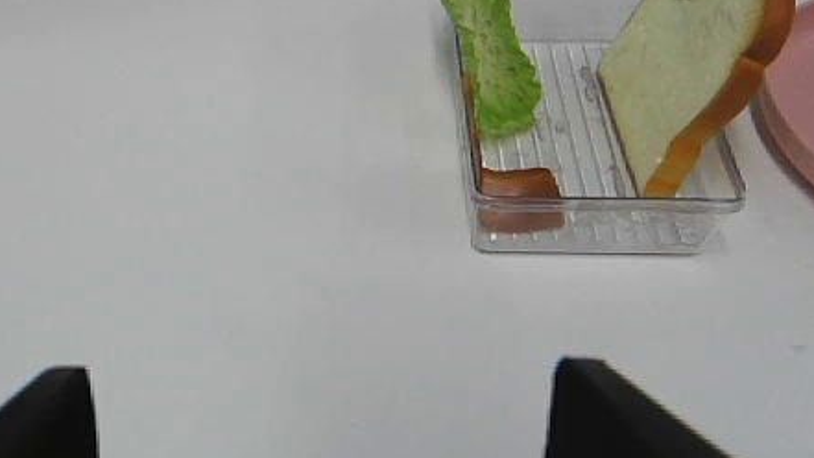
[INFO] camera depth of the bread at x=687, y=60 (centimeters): 47.6
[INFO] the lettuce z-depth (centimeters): 54.4
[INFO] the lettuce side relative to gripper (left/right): right
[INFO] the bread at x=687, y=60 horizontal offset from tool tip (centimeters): right: 19.8
